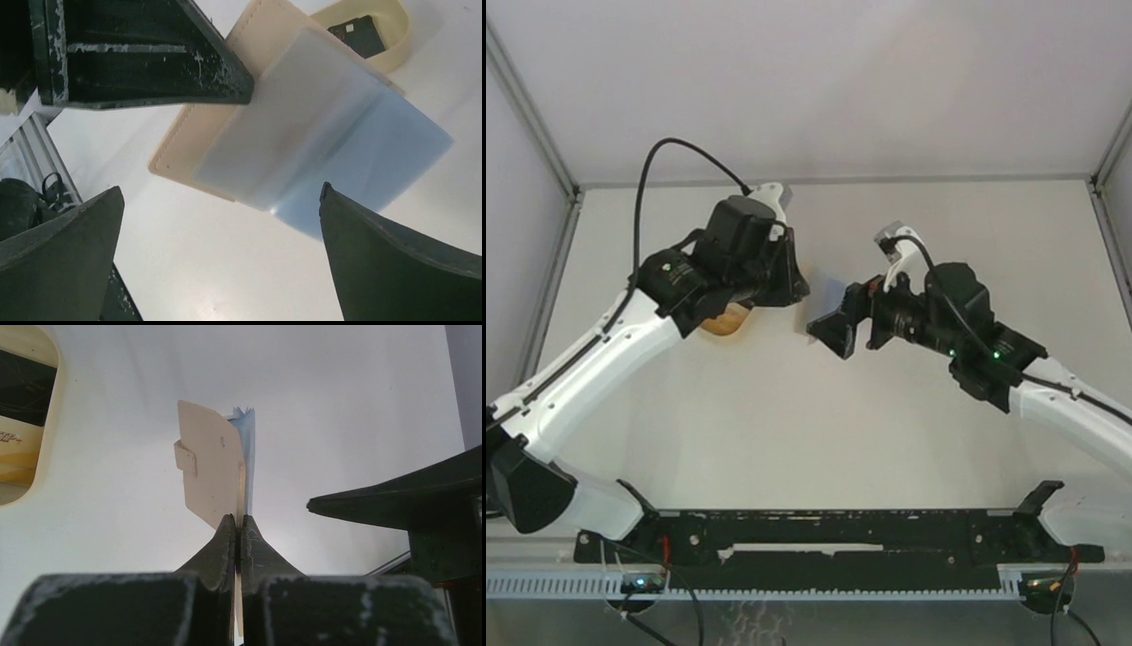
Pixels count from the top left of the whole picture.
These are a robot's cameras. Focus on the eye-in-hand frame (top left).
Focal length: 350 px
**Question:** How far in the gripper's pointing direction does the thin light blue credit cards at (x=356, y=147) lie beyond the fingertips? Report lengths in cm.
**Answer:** 3.8 cm

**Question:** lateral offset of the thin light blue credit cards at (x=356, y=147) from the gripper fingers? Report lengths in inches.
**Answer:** 2.8 in right

